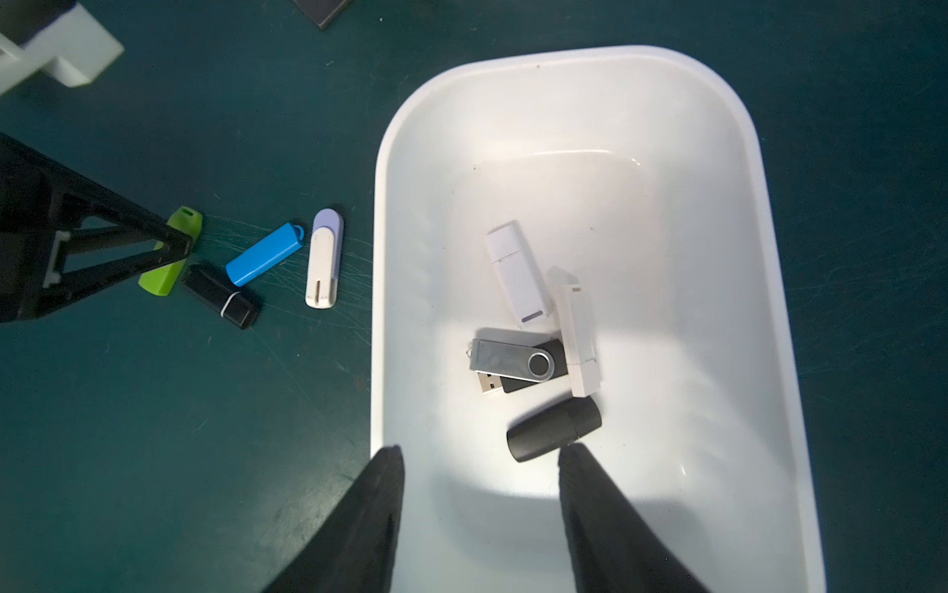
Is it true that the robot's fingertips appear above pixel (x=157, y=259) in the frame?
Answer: no
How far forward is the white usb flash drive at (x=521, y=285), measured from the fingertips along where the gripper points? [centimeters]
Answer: 12.2
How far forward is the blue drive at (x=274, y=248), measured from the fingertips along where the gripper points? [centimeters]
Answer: 14.6
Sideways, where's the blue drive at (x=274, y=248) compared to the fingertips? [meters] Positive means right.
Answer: -0.134
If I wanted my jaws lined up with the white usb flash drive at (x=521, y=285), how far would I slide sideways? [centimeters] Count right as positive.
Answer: +2.9
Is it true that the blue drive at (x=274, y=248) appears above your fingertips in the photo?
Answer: yes
